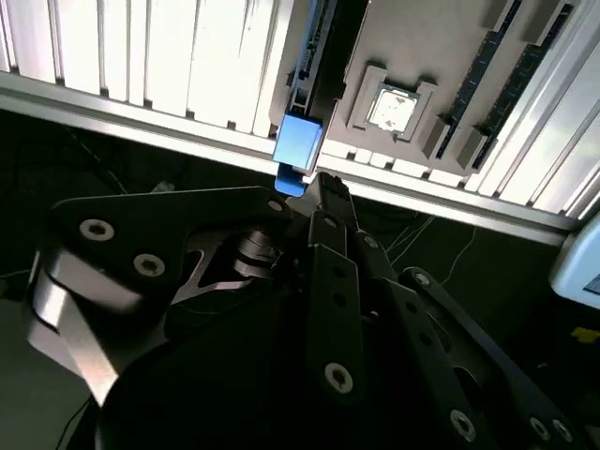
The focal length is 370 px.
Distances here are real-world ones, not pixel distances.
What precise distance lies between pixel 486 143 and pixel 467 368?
0.907ft

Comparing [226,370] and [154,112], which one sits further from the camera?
[154,112]

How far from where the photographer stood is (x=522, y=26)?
0.291 meters

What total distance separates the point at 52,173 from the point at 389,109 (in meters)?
1.382

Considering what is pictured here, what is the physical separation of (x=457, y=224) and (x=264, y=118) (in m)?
1.239

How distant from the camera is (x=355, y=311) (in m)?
0.084

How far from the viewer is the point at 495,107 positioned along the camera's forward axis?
0.322m

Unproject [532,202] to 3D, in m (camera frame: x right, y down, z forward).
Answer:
(0.247, -0.021, 0.390)

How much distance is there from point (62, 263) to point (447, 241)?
151.8 cm

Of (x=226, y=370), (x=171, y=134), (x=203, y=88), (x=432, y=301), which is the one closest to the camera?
(x=226, y=370)

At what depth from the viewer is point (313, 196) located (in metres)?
0.152

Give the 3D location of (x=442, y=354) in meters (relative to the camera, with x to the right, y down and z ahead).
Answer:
(0.032, 0.030, 0.083)

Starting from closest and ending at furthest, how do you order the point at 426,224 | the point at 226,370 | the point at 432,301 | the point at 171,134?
the point at 226,370, the point at 432,301, the point at 171,134, the point at 426,224

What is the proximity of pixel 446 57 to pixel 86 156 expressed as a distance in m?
1.295

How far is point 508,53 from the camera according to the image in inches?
11.90

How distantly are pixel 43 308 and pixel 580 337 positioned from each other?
79.65 inches

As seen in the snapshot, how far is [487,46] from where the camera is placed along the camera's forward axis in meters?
0.291

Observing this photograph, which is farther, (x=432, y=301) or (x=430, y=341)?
(x=432, y=301)

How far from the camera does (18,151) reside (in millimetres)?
1274

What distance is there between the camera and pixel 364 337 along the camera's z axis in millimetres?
89

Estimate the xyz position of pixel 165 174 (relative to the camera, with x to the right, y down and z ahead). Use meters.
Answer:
(-0.470, -0.170, 1.303)

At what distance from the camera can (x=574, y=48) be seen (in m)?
0.307
